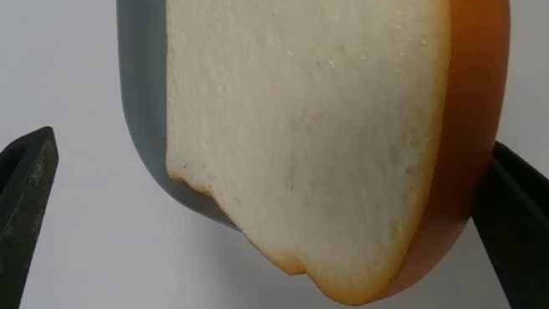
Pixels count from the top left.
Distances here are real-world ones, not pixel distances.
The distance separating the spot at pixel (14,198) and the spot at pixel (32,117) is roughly 10.2 inches.
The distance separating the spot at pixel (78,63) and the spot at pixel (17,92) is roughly 2.9 inches.
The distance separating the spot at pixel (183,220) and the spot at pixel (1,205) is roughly 7.1 inches.
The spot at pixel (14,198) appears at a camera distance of 3.6 inches.
